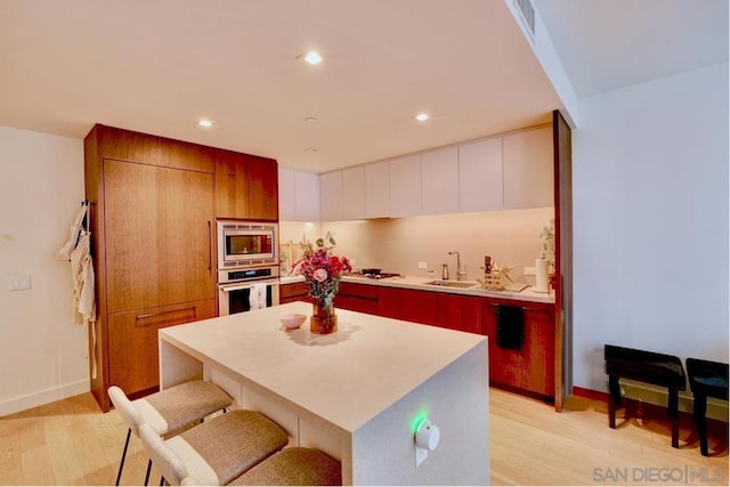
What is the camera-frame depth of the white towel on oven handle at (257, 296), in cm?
348.0
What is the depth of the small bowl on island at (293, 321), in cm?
183.0
